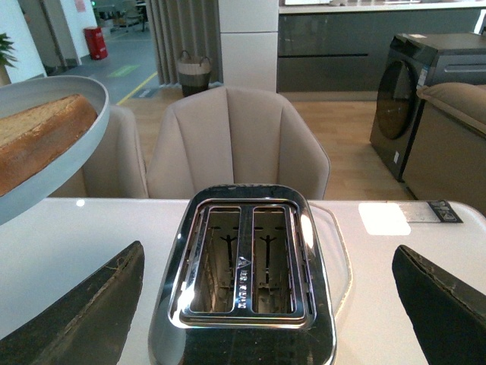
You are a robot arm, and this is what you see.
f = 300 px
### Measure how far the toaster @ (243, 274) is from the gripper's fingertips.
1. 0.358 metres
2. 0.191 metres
2

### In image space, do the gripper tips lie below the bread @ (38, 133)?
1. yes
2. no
1

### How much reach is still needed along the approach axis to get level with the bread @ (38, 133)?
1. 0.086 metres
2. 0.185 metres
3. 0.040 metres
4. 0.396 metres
1

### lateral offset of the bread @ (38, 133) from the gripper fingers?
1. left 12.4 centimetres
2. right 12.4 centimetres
1

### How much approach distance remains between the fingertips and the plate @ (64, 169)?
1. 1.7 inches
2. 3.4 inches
2

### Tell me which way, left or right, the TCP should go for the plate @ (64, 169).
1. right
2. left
2

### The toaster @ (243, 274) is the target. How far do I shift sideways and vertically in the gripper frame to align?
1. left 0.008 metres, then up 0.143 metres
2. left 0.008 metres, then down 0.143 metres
2

